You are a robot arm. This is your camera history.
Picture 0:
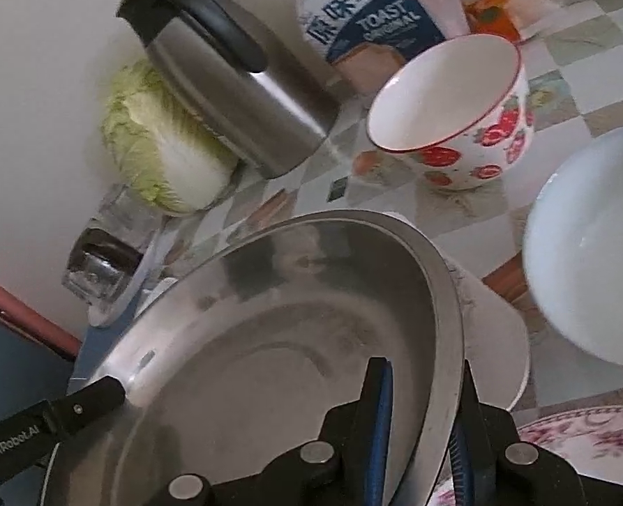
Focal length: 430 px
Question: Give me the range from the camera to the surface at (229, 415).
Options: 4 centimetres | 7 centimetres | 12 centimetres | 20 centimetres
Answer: 20 centimetres

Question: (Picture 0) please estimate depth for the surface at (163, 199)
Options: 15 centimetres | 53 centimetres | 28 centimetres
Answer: 53 centimetres

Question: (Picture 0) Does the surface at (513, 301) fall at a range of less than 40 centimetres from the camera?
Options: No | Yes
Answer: Yes

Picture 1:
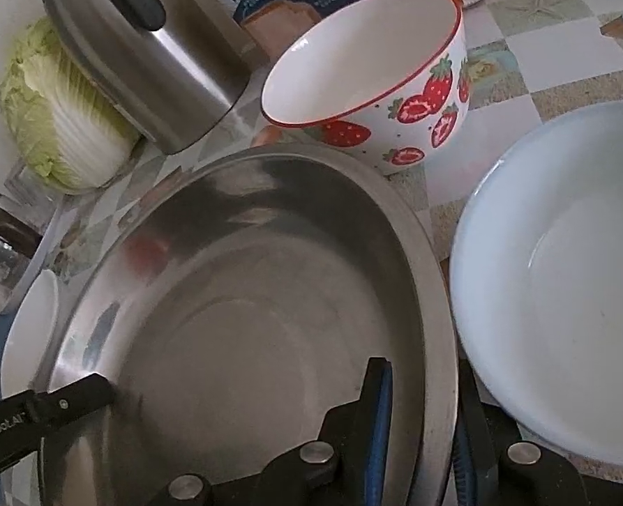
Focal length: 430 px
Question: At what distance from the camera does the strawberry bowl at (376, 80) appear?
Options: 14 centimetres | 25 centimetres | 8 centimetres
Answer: 25 centimetres

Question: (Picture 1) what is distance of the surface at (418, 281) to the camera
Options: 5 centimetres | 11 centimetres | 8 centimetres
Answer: 11 centimetres

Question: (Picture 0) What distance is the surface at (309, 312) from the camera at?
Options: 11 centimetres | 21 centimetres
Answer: 21 centimetres

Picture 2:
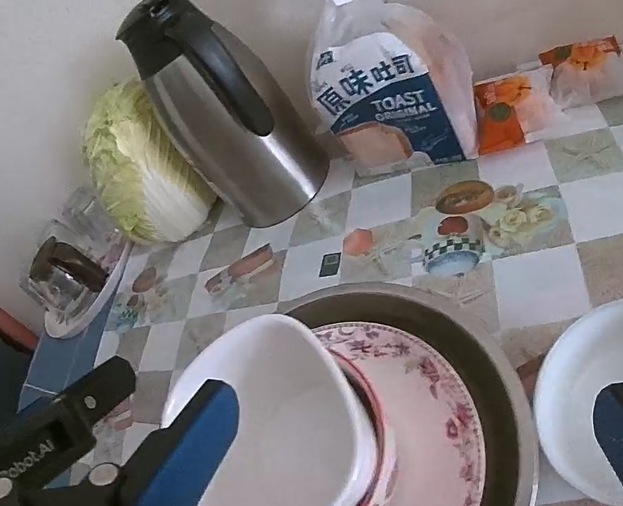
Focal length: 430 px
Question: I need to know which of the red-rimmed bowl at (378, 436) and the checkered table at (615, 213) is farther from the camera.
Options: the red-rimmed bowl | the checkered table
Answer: the checkered table

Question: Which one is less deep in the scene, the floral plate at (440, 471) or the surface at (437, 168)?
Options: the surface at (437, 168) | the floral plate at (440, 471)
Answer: the floral plate at (440, 471)

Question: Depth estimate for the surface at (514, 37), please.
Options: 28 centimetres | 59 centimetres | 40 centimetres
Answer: 40 centimetres

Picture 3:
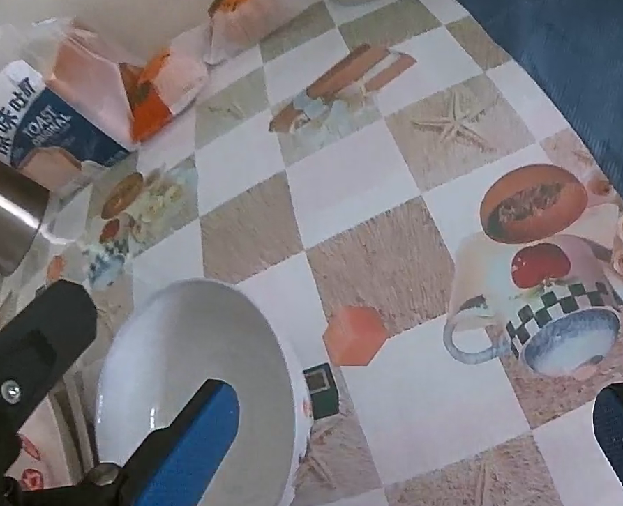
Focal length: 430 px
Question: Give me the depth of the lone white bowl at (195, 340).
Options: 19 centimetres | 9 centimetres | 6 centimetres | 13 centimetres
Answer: 19 centimetres

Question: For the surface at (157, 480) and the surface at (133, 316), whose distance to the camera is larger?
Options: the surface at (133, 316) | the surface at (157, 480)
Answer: the surface at (133, 316)

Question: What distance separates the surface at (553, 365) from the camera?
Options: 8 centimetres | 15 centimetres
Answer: 15 centimetres

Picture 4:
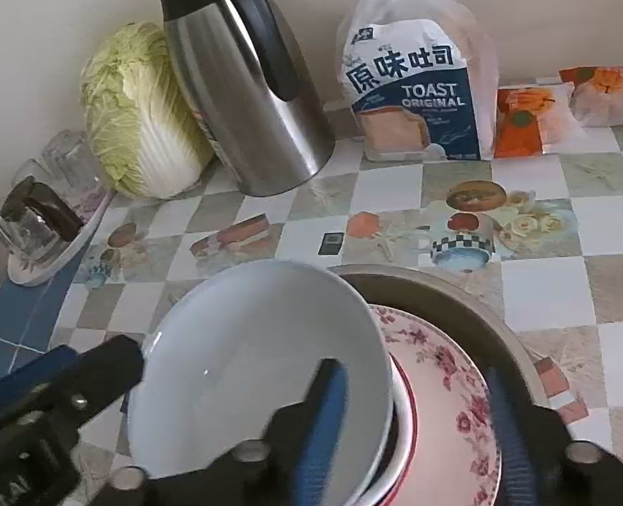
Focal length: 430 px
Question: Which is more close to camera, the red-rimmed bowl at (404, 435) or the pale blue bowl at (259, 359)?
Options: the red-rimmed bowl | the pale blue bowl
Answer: the red-rimmed bowl

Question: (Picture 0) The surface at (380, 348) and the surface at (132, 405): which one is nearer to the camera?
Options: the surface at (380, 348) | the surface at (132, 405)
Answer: the surface at (380, 348)

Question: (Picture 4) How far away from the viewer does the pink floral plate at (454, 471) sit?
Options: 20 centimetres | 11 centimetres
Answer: 20 centimetres

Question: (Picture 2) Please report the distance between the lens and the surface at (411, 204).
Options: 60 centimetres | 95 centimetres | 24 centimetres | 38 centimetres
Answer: 38 centimetres

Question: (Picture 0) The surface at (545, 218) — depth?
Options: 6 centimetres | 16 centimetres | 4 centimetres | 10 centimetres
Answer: 16 centimetres

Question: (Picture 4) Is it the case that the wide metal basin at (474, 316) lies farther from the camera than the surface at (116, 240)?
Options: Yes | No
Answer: No

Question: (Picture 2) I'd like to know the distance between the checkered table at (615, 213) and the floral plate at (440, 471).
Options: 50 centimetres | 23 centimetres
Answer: 23 centimetres

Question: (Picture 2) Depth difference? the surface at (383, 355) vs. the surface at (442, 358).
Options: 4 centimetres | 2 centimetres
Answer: 4 centimetres

